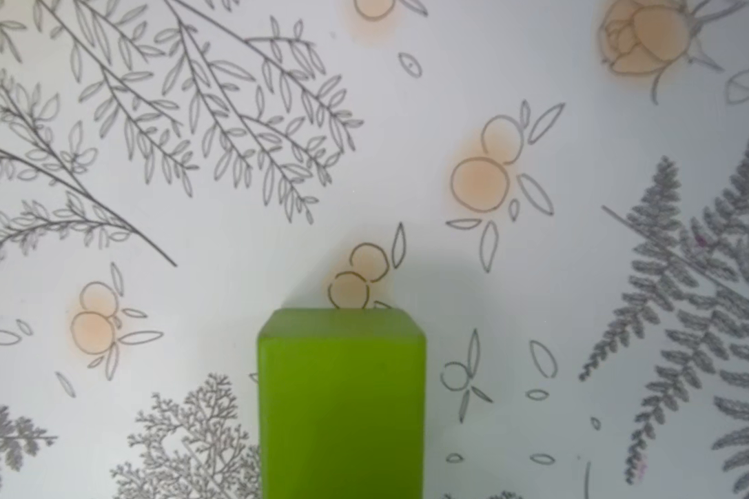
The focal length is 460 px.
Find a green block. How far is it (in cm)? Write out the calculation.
Location: (340, 359)
Edge pixels: (263, 484), (422, 485)
Size in the image = sqrt((422 - 263)^2 + (485 - 484)^2) = 159 px
Physical size ≈ 2.9 cm
Depth = focal length * physical size / size in the image = 460 * 2.9 / 159 = 8.4 cm
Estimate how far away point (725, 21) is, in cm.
10.0
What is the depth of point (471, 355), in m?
0.111
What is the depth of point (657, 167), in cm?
10.4
